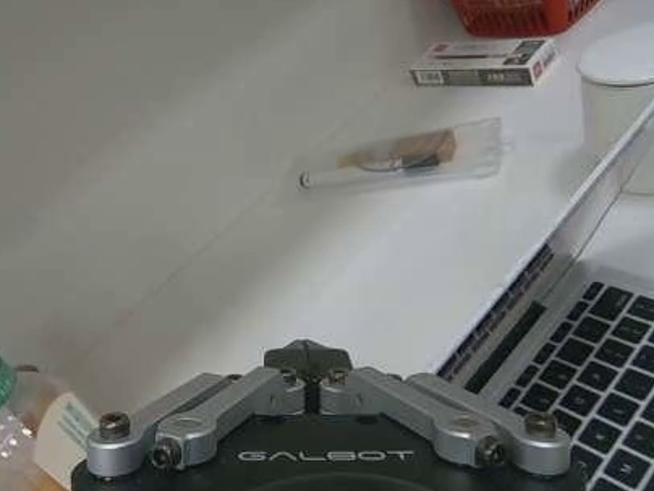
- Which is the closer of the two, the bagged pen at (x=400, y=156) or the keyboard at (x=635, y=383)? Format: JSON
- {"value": "keyboard"}
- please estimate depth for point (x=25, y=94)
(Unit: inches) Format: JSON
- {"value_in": 18.1}
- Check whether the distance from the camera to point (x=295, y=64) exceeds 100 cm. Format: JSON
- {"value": false}
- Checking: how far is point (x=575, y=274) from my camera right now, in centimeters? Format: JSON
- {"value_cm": 45.8}
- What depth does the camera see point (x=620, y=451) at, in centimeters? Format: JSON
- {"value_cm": 36.7}
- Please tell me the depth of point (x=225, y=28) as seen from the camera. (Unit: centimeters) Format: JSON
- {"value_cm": 56.0}
